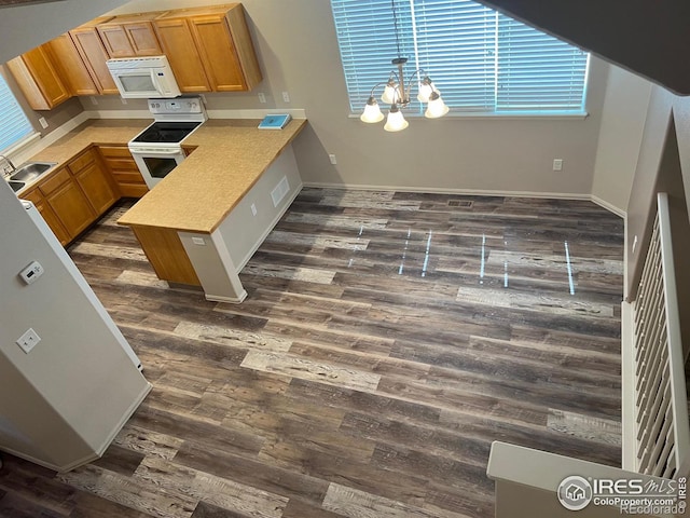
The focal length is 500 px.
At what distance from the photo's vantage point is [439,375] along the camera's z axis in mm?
3723

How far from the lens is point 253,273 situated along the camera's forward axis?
4957mm

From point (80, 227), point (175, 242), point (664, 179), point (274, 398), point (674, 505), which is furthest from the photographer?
point (80, 227)

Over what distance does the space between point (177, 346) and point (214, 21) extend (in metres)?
3.03

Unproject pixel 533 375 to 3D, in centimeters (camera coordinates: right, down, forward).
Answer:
(134, 83, 359)

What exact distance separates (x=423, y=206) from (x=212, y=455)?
10.5 feet

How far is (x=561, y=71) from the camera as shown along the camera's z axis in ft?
14.2

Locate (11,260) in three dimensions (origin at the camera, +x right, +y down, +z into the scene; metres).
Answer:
(-1.97, 0.01, 2.97)

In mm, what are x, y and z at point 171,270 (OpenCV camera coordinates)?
(-1660, 109, 4820)

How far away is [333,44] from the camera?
4.84 m

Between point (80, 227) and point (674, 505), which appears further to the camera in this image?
point (80, 227)

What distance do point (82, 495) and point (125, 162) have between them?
3.79 m

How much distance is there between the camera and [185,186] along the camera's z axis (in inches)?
187

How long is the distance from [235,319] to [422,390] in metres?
1.82

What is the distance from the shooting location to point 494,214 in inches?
198

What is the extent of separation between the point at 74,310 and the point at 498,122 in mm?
3924

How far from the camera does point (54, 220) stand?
5566 mm

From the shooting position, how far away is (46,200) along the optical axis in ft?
17.8

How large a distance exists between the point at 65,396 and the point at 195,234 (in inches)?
62.4

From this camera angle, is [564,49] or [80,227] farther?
[80,227]

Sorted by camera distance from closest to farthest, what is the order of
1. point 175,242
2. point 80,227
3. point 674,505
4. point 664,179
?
point 674,505
point 664,179
point 175,242
point 80,227

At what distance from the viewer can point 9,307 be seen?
2.96 metres

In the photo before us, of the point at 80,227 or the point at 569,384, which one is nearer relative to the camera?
the point at 569,384
